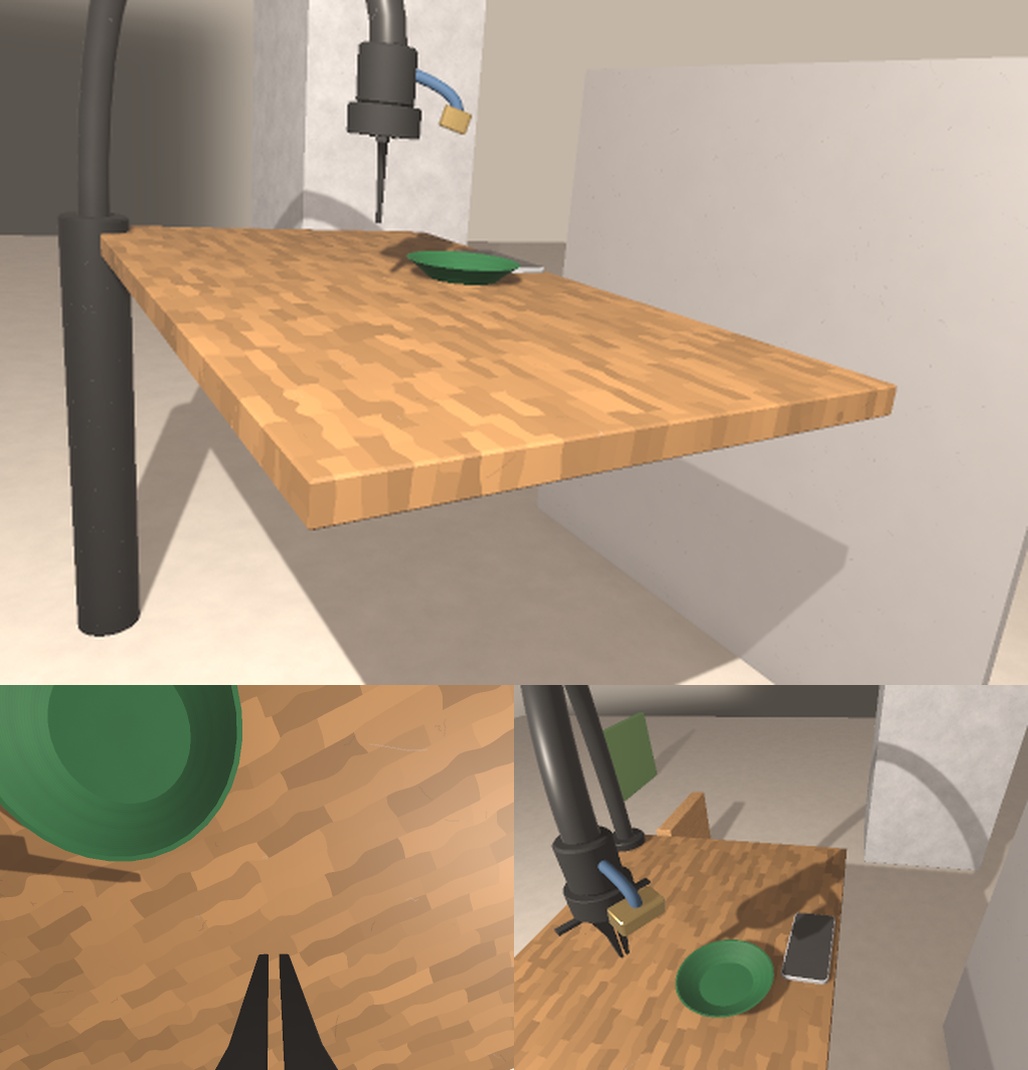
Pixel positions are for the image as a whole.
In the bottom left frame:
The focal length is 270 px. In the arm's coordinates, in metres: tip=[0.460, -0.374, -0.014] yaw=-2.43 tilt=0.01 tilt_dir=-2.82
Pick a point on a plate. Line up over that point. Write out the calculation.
Plate: pixel (100, 728)
Going straight down, the gripper lands at: (271, 896)
Gap right in the picture ≈ -0.100 m
Gap up in the picture ≈ 0.110 m
Picture right, in the arm's axes = (cos(yaw), sin(yaw)) = (cos(-2.43), sin(-2.43)) = (-0.757, -0.653)
Picture up, in the arm's axes = (-sin(yaw), cos(yaw)) = (0.653, -0.757)
Move = gap right × picture right + gap up × picture up = -0.100 × (-0.757, -0.653) + 0.110 × (0.653, -0.757) = (0.148, -0.018) m
Target = tip + move = (0.460, -0.374) + (0.148, -0.018) = (0.608, -0.392) m
Length of the move = √(0.148² + (-0.018)²) = 0.149 m
Lined up to begin with (within 0.02 m)? 0.149 ≥ 0.02, so no
